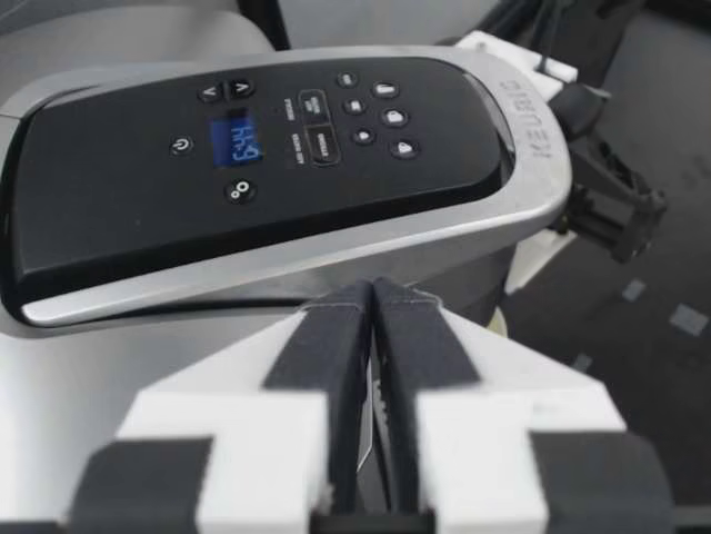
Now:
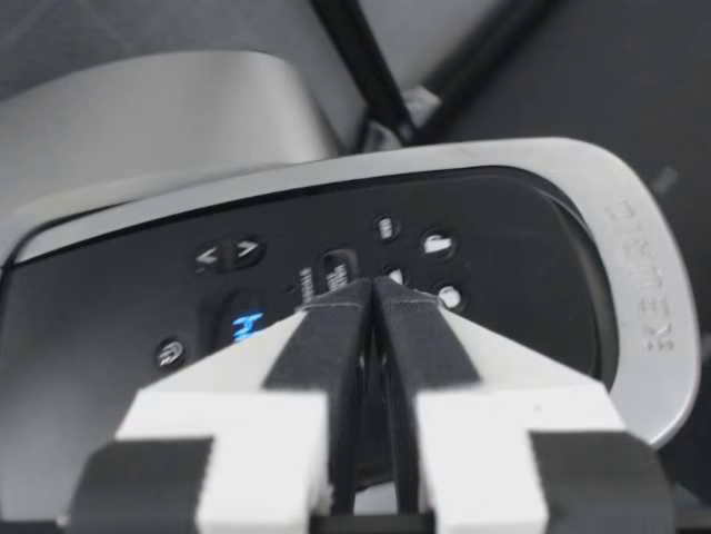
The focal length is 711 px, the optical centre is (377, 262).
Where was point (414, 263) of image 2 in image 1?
[369, 98]
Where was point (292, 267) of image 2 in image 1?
[278, 98]
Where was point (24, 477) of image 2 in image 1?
[39, 234]
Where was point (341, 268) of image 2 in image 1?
[315, 99]
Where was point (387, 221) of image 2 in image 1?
[347, 76]
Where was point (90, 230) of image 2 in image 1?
[108, 87]
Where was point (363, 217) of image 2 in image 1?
[329, 72]
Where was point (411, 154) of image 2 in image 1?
[361, 48]
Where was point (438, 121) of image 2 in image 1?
hidden
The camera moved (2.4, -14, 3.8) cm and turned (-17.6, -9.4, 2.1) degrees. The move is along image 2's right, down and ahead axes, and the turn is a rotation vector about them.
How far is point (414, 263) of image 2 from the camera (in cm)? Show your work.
Match in image 1: (369, 98)
Lens distortion: small
With the camera's turn undone = (369, 98) rotated by (17.6, 9.4, -2.1) degrees = (483, -164)
Disparity in y = -164 - 263 = -427 px
Pixels from centre = -164 - 262 = -426 px
Depth = (focal length · move down - pixels from centre · move ahead) / disparity = (711 · (-14) - (-426) · 3.8) / (-427) = (-9954 - (-1618.8)) / (-427) = -8335.2 / (-427) = 19.5 cm
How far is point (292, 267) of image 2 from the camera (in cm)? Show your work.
Match in image 1: (278, 98)
Lens distortion: small
With the camera's turn undone = (278, 98) rotated by (17.6, 9.4, -2.1) degrees = (380, -153)
Disparity in y = -153 - 267 = -420 px
Pixels from centre = -153 - 262 = -415 px
Depth = (focal length · move down - pixels from centre · move ahead) / disparity = (711 · (-14) - (-415) · 3.8) / (-420) = (-9954 - (-1577)) / (-420) = -8377 / (-420) = 19.9 cm
